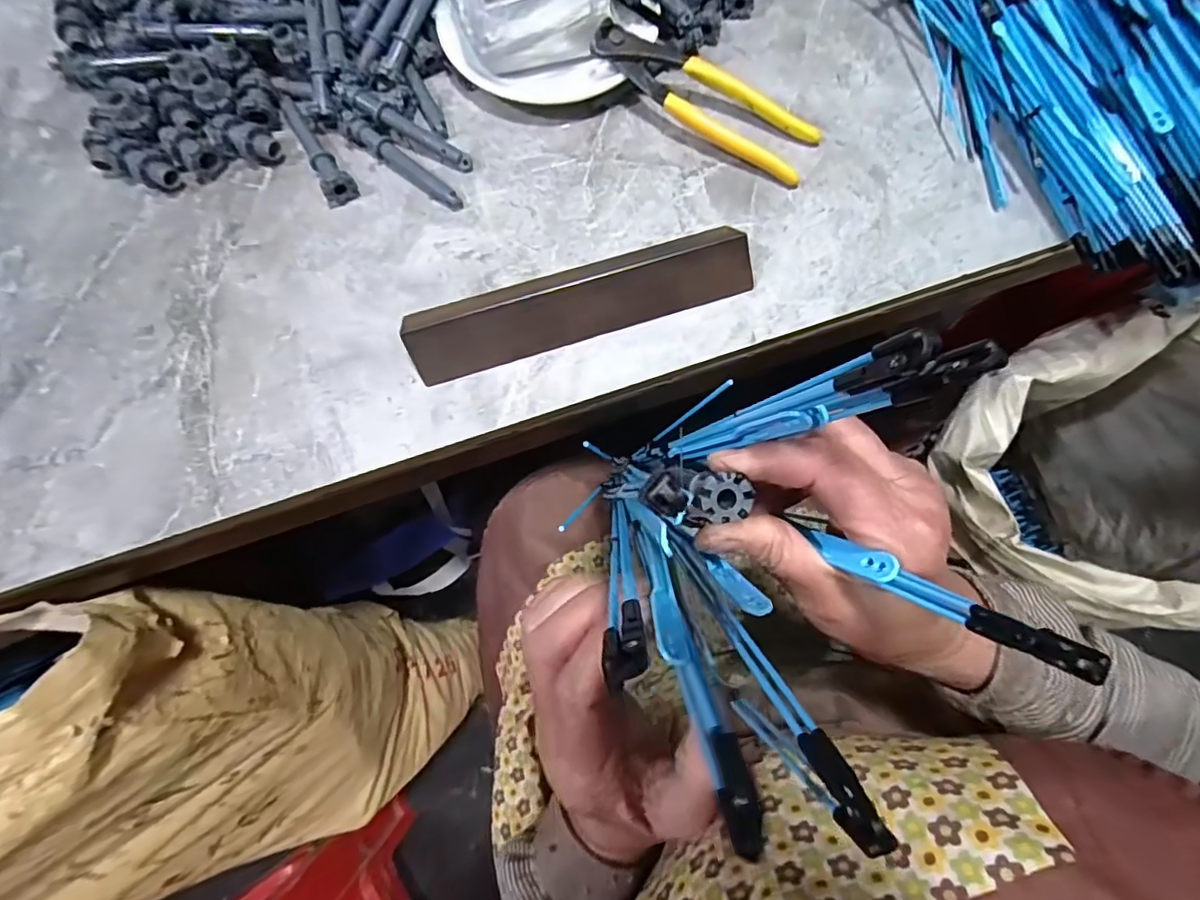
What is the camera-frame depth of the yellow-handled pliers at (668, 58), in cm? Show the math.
Edges: (591, 44), (796, 172)
Actual size parallel to the image plane: about 16.4 cm
Apparent size = sqrt((796 - 591)^2 + (172 - 44)^2) = 242 px
Focal length: about 580 px
Depth = focal length * actual size / apparent size = 580 * 16.4 / 242 = 39.3 cm
